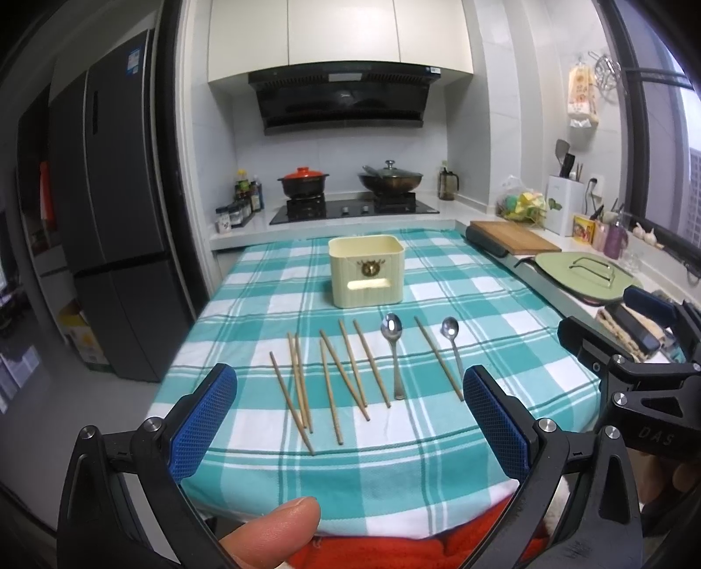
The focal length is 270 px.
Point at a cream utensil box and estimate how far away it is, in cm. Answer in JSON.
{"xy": [366, 265], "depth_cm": 55.5}
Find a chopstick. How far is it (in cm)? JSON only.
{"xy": [424, 332], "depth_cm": 50.7}
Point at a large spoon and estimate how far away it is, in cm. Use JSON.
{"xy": [390, 327], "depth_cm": 50.6}
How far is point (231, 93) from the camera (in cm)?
109.6
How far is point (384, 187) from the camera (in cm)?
117.5
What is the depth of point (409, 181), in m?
1.15
